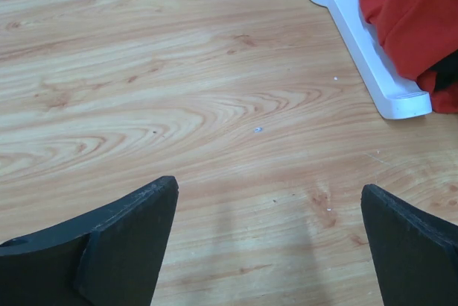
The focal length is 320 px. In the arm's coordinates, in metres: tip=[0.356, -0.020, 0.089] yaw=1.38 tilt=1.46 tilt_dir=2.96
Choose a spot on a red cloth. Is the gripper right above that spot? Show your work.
Red cloth: at (430, 4)
Going straight down, the gripper lands at: (282, 240)
Error right in the image: about 0.093 m
Error up in the image: about 0.104 m
Image right, in the arm's axes = (cos(yaw), sin(yaw)) = (cos(1.38), sin(1.38)) = (0.190, 0.982)
Image up, in the arm's axes = (-sin(yaw), cos(yaw)) = (-0.982, 0.190)
Move = error right * image right + error up * image up = 0.093 * (0.190, 0.982) + 0.104 * (-0.982, 0.190) = (-0.084, 0.111) m
Goal = tip + move = (0.356, -0.020) + (-0.084, 0.111) = (0.272, 0.091) m
Distance to move = sqrt((-0.084)^2 + 0.111^2) = 0.139 m
Lined up (within 0.02 m)? 0.139 >= 0.02, so no
